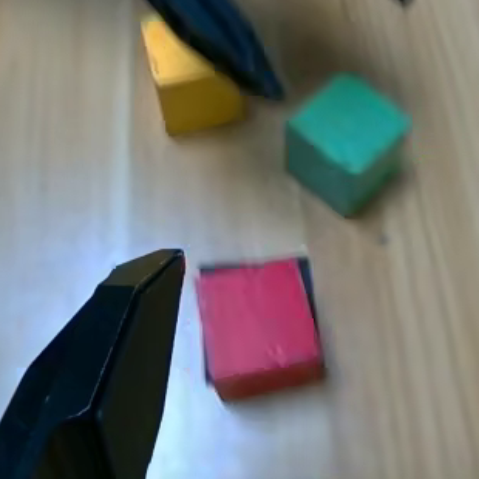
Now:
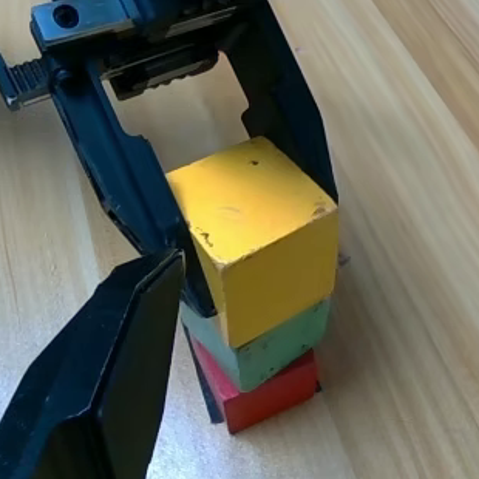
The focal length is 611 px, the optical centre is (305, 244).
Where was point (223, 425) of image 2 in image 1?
[214, 392]
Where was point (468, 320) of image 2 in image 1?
out of view
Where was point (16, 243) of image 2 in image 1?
[59, 150]
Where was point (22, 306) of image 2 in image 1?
[52, 219]
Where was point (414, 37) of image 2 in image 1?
out of view
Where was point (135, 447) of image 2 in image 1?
on the gripper
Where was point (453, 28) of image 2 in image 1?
out of view
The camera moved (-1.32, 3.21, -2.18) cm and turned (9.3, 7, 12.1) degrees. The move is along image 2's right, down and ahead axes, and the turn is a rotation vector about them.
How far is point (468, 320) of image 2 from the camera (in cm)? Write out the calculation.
In image 1: out of view, so can't triangulate
Depth ≈ 28.5 cm
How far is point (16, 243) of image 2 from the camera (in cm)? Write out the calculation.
In image 1: (59, 150)
Lens distortion: small
With the camera's turn undone = (59, 150) rotated by (-9.3, -7, -12.1) degrees = (-36, 311)
Shift in y = 311 - 243 = 68 px
Pixels from centre = 311 - 244 = 67 px
Depth = (focal length · move down - pixels from centre · move ahead) / shift = (611 · 3.21 - 67 · (-2.18)) / 68 = (1961.31 - (-146.06)) / 68 = 2107.37 / 68 = 31.0 cm
